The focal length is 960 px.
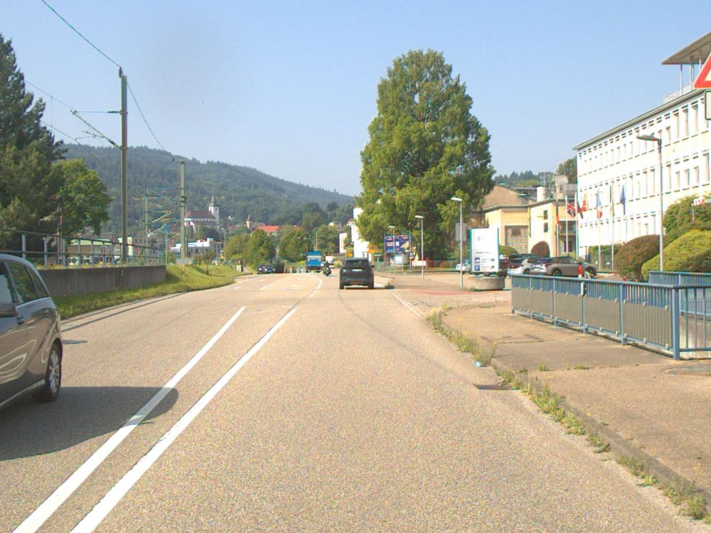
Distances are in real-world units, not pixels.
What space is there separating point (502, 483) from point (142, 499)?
2522 mm

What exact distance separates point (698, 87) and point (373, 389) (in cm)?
510

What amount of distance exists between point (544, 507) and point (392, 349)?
1163 centimetres

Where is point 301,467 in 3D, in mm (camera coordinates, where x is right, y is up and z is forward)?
(-414, -1476, 7434)

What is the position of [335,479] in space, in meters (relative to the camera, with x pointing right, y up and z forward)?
(-0.15, -1.48, 7.03)

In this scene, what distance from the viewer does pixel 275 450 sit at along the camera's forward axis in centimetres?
808

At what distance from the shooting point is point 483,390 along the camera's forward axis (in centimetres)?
1219

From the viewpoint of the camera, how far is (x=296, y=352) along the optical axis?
55.5ft

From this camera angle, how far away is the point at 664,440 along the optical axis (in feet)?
26.2

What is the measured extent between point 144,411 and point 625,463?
5.01 meters

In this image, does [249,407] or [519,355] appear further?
[519,355]

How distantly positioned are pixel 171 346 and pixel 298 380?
5.59 metres

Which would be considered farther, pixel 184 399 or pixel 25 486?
pixel 184 399

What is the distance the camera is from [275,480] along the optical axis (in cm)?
690

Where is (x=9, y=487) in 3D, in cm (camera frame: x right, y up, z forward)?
(-241, -147, 671)

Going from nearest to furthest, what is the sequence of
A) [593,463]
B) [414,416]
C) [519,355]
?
[593,463]
[414,416]
[519,355]

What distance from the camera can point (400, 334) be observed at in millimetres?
21000

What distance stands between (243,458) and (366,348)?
10.1 metres

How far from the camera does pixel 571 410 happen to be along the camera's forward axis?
31.6 feet

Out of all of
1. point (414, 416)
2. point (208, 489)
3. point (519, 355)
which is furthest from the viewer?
point (519, 355)

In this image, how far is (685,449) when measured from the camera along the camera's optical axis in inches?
300

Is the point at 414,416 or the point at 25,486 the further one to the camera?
the point at 414,416

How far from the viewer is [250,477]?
23.3 ft
